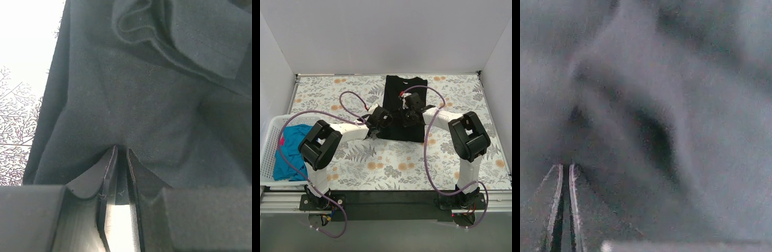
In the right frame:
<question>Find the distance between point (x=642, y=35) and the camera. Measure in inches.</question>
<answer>5.0 inches</answer>
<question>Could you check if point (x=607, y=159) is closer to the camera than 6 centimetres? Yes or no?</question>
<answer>no</answer>
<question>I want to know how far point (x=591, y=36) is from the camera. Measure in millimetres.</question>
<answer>130 millimetres</answer>
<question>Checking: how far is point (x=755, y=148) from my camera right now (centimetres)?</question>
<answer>13.4 centimetres</answer>
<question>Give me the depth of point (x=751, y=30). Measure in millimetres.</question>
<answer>127 millimetres</answer>
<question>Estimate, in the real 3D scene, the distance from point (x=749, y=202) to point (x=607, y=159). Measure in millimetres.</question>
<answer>48 millimetres</answer>
